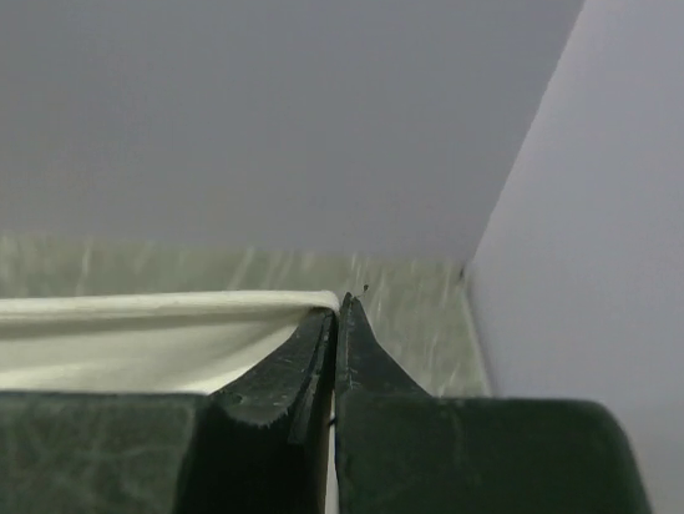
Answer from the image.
Does point (350, 19) sit beyond the 10 in mark from the camera? Answer: yes
Does point (23, 9) sit beyond the 40 in mark from the camera? Answer: no
Does point (403, 0) sit beyond the 36 in mark from the camera? Answer: no
Does point (566, 318) sit beyond the 10 in mark from the camera? Answer: yes
Does point (557, 86) sit beyond the 10 in mark from the camera? Answer: yes
Does point (204, 266) sit beyond the 20 in mark from the camera? Answer: yes
